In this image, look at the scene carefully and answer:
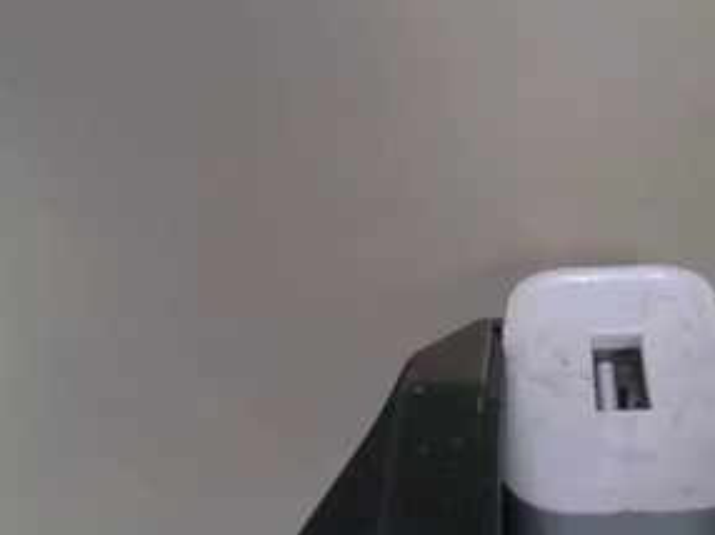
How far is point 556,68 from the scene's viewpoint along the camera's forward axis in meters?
0.10

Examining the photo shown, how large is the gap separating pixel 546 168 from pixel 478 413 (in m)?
0.04

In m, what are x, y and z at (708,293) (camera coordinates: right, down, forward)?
(0.033, 0.002, 0.089)

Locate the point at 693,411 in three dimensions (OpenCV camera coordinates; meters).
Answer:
(0.028, 0.012, 0.079)

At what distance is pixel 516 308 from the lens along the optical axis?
0.09 meters

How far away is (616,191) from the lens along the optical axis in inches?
3.99

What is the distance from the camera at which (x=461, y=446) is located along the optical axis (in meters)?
0.07

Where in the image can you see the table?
(96, 53)

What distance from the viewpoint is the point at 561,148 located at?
10.1 cm

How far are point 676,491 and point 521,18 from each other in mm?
49

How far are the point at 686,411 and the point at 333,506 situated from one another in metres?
0.03

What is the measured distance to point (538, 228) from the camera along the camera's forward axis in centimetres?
10.5

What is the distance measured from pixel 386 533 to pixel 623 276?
40 millimetres

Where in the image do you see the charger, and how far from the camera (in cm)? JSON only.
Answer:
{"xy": [636, 506], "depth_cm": 7.3}

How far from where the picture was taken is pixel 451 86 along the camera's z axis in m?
0.10

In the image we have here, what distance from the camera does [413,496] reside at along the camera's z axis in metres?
0.07
